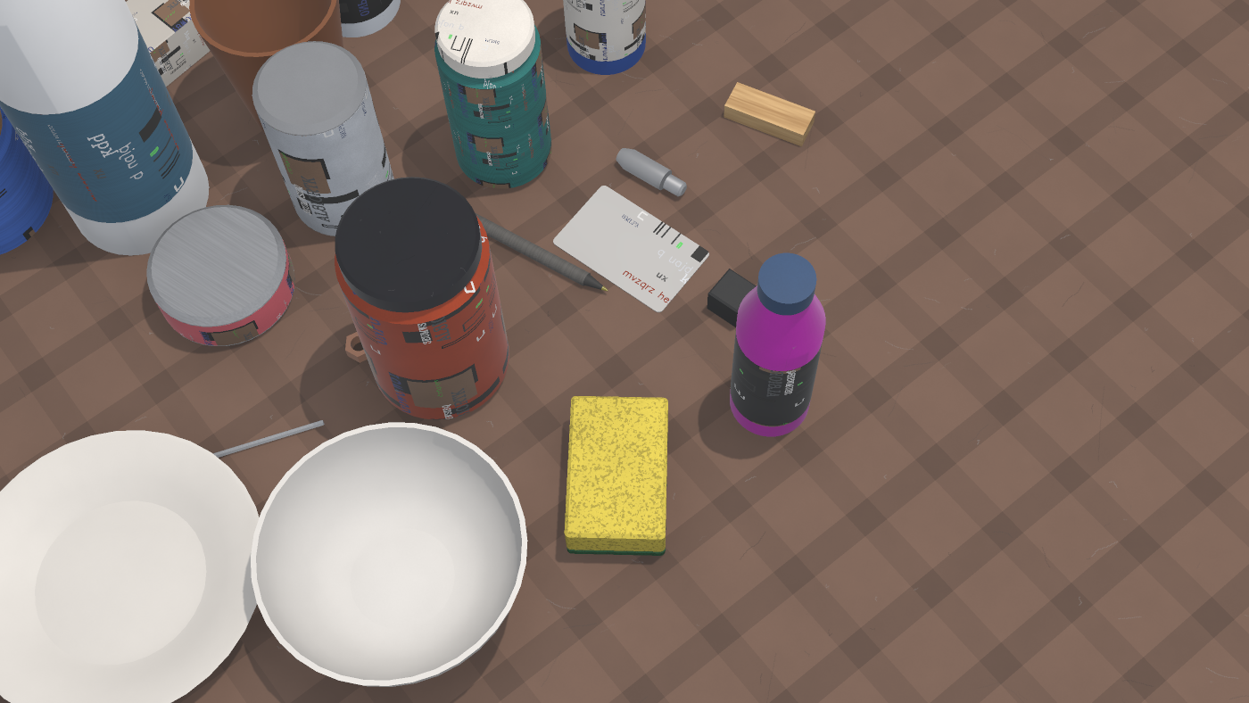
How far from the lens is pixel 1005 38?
106.8cm

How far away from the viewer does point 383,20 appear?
3.534ft

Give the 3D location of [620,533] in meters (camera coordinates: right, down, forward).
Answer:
(-0.002, 0.101, 0.885)

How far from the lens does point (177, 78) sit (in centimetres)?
106.8

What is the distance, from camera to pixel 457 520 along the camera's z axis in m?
0.91

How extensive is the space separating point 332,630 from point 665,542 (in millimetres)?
192

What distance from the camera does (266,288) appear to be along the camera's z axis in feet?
3.13

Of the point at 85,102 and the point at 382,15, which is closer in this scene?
the point at 85,102

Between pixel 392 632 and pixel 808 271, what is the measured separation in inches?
12.16

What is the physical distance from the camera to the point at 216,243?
969mm

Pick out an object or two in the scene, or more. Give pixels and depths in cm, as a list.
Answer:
- bottle (777, 347): 84.3 cm

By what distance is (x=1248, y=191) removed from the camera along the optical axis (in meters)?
1.01

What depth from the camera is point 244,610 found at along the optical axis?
0.88 meters

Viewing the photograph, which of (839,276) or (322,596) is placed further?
(839,276)

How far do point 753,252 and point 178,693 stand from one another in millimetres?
430

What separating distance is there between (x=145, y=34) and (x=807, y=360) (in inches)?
19.52

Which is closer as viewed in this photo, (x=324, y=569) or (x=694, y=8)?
(x=324, y=569)

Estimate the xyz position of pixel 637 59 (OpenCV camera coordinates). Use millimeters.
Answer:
(9, -196, 1063)
